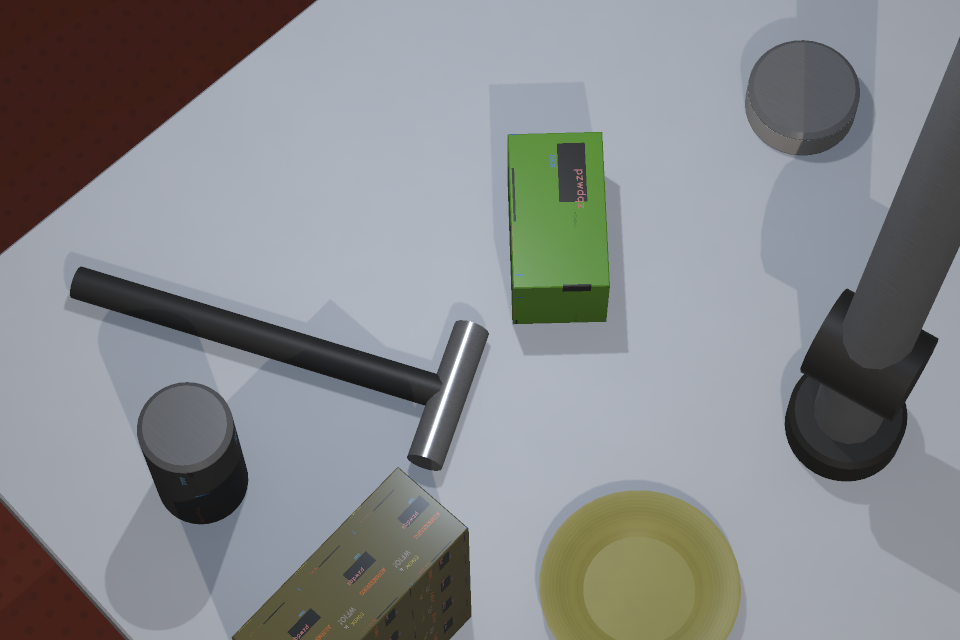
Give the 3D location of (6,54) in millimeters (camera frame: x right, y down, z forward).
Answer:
(-562, -315, 3036)

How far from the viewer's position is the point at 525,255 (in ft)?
6.064

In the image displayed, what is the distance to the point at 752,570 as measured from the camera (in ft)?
6.001

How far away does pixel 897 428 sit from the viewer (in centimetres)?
183.2

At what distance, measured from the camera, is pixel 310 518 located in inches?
72.67

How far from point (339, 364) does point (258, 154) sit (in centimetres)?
19.6

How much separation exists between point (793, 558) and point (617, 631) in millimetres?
139

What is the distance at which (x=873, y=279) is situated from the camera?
5.371 feet

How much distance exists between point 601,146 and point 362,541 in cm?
40.7

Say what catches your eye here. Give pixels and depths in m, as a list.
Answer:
- plate (639, 572): 1.825 m

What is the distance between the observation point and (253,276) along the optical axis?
191.9 cm

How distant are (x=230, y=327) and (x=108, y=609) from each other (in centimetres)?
22.3

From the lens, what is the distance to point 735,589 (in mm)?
1809

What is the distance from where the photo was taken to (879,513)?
1.845m

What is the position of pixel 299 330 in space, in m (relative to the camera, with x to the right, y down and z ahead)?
(-0.134, 0.008, 1.902)

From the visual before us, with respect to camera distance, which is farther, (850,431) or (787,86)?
(787,86)

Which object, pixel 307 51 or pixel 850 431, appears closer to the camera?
pixel 850 431
